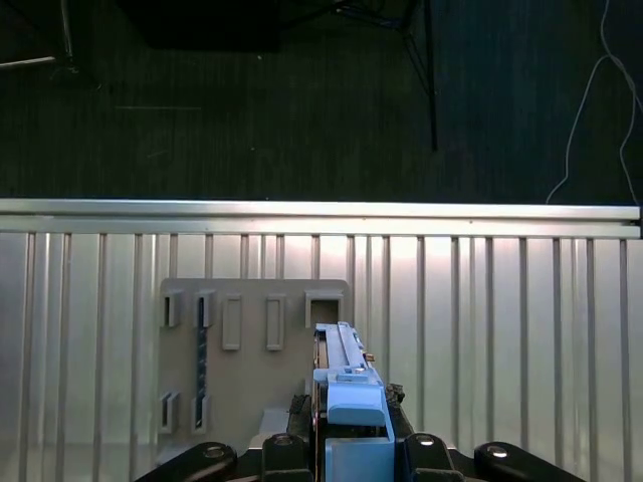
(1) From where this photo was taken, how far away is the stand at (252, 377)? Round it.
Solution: 0.4 m.
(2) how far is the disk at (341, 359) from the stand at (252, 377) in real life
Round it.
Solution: 0.3 m.
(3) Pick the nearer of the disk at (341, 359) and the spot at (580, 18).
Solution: The disk at (341, 359).
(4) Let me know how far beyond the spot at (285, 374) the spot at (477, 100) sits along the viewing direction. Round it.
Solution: 0.9 m.
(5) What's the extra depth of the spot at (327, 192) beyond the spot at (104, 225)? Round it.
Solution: 0.8 m.
